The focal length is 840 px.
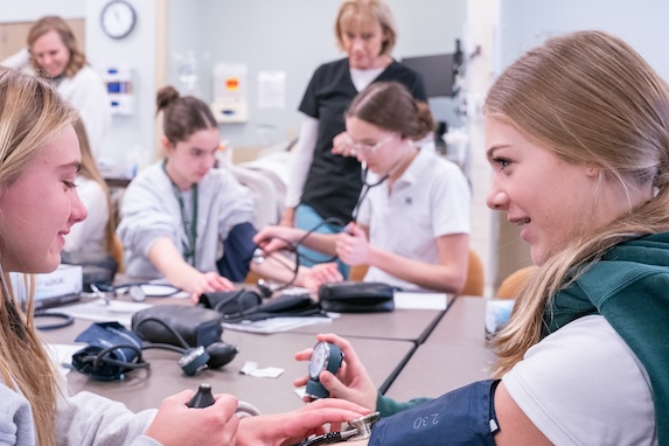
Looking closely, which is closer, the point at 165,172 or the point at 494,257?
the point at 165,172

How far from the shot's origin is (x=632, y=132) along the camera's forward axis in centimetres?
96

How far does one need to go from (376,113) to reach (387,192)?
27cm

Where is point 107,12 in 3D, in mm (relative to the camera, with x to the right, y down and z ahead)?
(-1619, -1506, 5840)

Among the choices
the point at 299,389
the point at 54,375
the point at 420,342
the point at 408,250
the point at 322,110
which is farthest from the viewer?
the point at 322,110

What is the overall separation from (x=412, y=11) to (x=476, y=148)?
1175 millimetres

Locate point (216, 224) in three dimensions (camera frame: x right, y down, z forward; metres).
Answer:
(-0.38, 0.01, 2.71)

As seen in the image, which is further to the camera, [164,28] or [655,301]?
[164,28]

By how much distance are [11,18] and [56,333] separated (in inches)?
222

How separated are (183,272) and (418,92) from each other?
4.29 feet

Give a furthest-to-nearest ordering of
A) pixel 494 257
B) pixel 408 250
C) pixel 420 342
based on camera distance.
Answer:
pixel 494 257
pixel 408 250
pixel 420 342

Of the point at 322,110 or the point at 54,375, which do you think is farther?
the point at 322,110

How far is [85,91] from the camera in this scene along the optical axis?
13.5 feet

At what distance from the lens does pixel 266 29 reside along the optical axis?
625 cm

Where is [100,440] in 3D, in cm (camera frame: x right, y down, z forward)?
(-29, 27, 106)

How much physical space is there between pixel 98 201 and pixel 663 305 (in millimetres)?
2121

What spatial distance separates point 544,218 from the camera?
100 centimetres

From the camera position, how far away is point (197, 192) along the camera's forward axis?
8.71 ft

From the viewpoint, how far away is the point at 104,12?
5.86 meters

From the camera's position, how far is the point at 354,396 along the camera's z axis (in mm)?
1215

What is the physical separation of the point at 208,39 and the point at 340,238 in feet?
14.9

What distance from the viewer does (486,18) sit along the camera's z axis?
5478mm

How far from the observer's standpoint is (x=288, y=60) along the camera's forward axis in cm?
624
